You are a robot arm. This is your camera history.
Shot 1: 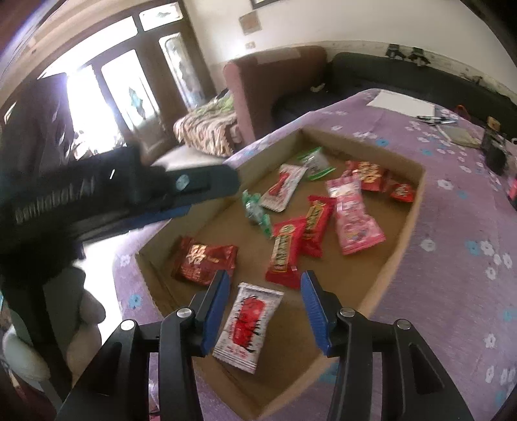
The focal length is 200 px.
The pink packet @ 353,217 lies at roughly 18.1 centimeters from the camera.
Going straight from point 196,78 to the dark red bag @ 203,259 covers 340.2 centimeters.
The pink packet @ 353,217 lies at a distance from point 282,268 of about 8.6 centimeters.
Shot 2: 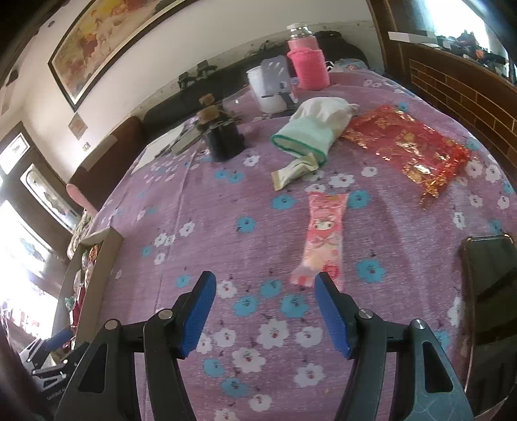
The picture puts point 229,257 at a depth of 19.5 centimeters.
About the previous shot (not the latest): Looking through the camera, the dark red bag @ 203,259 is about 18.5 centimeters away.
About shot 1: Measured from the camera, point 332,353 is 6.3 centimeters away.
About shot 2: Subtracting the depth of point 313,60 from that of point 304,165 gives -12.1 centimeters.
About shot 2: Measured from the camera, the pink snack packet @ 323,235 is 15.1 centimeters away.
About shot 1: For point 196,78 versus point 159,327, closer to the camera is point 159,327.
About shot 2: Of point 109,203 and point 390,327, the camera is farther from point 109,203.
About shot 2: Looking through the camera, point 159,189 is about 35.7 centimeters away.
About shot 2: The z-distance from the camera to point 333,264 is 13.7 centimeters.
